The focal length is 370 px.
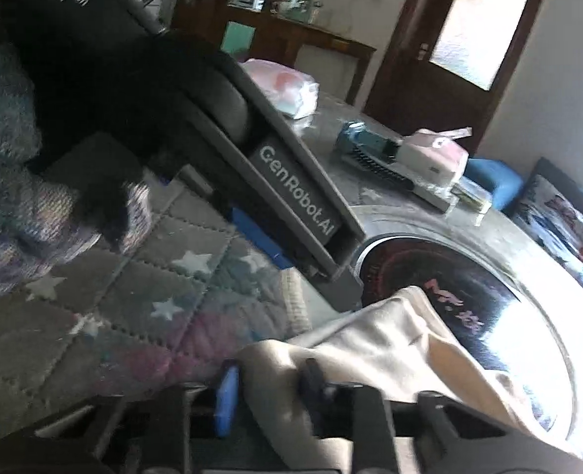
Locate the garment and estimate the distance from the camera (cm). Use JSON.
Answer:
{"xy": [373, 353], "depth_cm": 18.9}

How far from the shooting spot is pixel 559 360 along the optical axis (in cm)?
28.0

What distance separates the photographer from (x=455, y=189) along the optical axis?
0.510 m

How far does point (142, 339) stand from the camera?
6.85 inches

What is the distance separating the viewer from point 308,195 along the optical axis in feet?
0.351

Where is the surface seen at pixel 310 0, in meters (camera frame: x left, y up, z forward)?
(-0.164, 1.790, 2.340)

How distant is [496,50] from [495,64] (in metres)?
0.113

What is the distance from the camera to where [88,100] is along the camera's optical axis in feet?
0.299

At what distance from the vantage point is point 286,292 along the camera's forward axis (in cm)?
23.4

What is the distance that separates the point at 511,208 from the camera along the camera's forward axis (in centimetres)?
156.4

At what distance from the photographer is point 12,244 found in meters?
0.091

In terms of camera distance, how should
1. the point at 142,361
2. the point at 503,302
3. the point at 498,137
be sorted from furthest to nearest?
the point at 498,137 → the point at 503,302 → the point at 142,361

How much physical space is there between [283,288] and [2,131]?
0.628 ft

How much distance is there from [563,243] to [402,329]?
5.562ft

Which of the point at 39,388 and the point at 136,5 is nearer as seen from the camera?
the point at 136,5

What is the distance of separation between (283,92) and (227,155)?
0.474m

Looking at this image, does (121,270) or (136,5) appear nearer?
(136,5)

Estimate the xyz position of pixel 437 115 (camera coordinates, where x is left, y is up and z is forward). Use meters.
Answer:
(-0.987, 0.838, 2.247)
